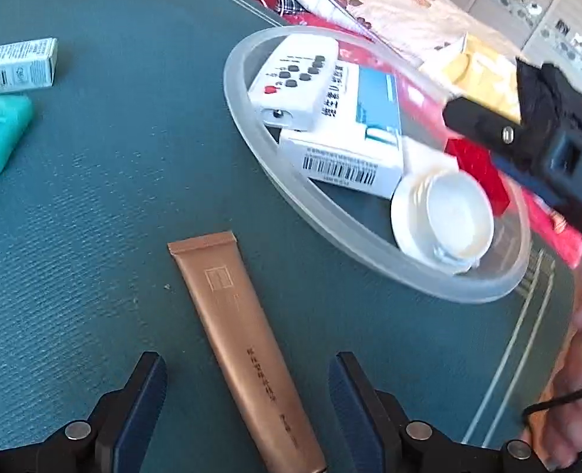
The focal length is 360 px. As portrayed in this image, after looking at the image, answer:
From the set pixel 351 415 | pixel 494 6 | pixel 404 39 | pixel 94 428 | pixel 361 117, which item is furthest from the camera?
pixel 494 6

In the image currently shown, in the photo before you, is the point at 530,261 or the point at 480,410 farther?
the point at 530,261

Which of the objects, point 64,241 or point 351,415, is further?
point 64,241

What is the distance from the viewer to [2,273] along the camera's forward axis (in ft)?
0.351

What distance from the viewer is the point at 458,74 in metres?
1.101

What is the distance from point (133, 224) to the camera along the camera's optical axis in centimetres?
14.3

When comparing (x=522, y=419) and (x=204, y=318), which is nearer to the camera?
(x=204, y=318)

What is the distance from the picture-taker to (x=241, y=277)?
5.16 inches

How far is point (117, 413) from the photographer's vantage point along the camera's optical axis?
2.85 inches

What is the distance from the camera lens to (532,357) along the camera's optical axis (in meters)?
0.187

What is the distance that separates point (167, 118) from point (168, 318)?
0.381ft

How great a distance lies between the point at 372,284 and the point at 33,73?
22.4 centimetres

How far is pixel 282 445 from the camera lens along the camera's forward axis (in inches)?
4.00

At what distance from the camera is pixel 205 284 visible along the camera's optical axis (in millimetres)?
125

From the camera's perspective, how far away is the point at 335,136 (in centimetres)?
17.5

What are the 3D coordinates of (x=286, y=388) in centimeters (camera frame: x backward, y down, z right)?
(-11.3, 5.0, -0.1)

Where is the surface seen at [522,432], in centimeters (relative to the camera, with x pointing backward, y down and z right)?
(-15.1, 10.4, 13.7)

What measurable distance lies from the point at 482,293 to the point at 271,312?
10.3 cm

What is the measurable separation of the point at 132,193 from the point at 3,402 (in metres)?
0.105

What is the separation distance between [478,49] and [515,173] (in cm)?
137.0

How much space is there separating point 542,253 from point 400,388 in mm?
216

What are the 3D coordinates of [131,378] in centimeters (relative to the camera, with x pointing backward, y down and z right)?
(-8.8, 4.0, -4.4)

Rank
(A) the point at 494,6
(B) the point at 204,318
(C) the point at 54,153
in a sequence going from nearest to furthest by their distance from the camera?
(B) the point at 204,318
(C) the point at 54,153
(A) the point at 494,6
